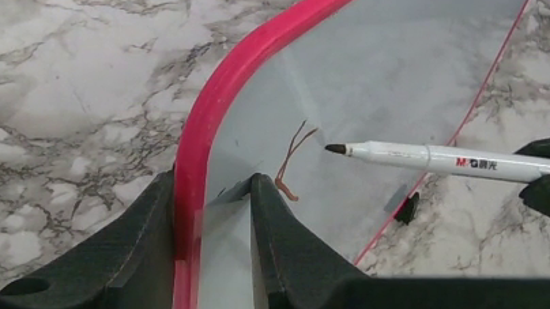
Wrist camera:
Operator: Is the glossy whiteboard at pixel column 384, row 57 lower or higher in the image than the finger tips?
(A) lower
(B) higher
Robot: (B) higher
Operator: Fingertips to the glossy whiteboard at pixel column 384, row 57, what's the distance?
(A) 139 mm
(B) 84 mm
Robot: (B) 84 mm
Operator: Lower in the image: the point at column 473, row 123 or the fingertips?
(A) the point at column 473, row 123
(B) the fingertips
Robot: (B) the fingertips
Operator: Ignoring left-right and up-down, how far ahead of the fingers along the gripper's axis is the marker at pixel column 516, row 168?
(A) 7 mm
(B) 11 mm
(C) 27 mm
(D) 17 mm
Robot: (C) 27 mm
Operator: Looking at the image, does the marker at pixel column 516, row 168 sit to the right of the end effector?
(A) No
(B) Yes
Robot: (B) Yes
